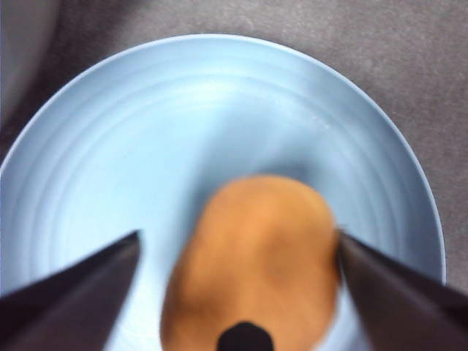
<question>So is the potato at x=255, y=256 closer to the fingertips, or the plate at x=182, y=146?</question>
<answer>the potato</answer>
